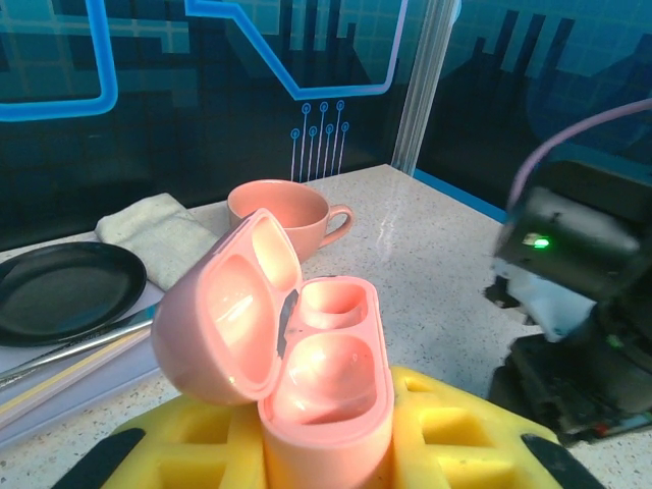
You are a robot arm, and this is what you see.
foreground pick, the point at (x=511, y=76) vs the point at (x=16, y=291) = the point at (x=16, y=291)
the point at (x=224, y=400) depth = 6 cm
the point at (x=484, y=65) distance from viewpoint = 67 cm
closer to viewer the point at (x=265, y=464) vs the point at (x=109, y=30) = the point at (x=265, y=464)
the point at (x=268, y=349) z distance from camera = 7 cm
